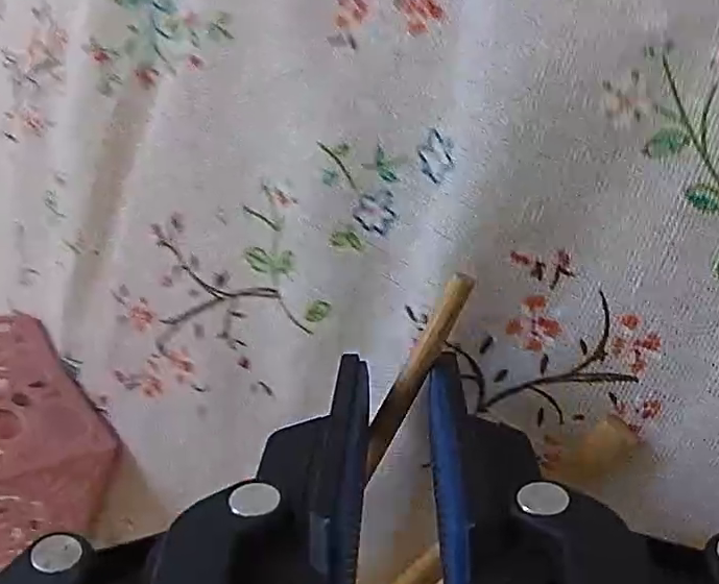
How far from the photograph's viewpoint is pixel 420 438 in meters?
0.138

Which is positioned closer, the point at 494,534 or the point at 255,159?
the point at 494,534

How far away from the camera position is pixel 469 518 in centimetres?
8.0

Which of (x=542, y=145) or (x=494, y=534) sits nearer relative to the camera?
(x=494, y=534)

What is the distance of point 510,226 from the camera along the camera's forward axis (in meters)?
0.121

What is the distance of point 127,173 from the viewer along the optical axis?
17.6 centimetres

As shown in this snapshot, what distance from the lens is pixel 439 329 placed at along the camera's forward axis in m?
0.125

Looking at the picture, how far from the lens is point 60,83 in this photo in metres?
0.192

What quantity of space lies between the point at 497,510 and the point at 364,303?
0.218ft

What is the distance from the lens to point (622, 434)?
114 mm

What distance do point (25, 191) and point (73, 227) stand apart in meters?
0.036

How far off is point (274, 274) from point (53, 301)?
0.331 ft

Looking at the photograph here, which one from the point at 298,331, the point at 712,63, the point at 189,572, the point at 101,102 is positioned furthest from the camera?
the point at 101,102

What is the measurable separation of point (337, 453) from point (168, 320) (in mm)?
95

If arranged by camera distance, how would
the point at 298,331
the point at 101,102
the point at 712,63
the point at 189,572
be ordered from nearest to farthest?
1. the point at 189,572
2. the point at 712,63
3. the point at 298,331
4. the point at 101,102

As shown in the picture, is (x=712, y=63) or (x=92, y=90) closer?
(x=712, y=63)

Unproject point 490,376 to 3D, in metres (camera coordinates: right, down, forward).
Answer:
(0.026, 0.017, 0.128)

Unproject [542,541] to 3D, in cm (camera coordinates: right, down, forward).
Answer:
(2.2, 3.2, 7.5)

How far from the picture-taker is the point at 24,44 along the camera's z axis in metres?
0.204

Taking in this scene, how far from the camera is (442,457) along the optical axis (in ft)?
0.311

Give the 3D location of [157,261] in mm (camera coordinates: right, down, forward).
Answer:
(-56, -8, 173)

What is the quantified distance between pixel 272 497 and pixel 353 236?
70 mm

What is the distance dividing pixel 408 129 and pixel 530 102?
0.027 metres
